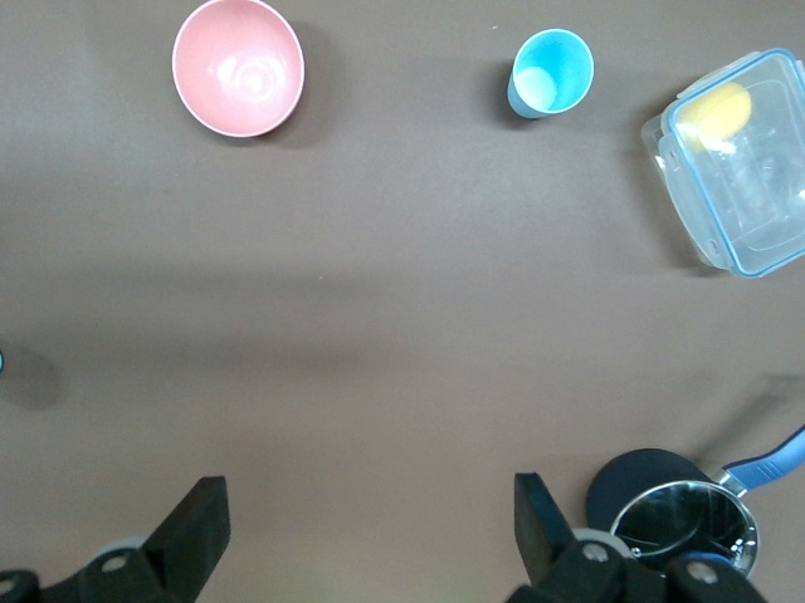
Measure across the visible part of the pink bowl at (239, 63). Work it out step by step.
True size ≈ 12.9 cm
Edges: (172, 68), (303, 68)
Size in the image = 303 − 172 = 131 px
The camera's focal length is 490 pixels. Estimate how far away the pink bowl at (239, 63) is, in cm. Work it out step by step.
Distance = focal length × true size ÷ size in the image = 490 × 12.9 ÷ 131 = 48.3 cm
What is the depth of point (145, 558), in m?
0.107
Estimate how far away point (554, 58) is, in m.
0.466
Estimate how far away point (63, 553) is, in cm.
71.1
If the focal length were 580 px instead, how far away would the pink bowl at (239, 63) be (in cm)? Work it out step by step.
Distance = focal length × true size ÷ size in the image = 580 × 12.9 ÷ 131 = 57.1 cm
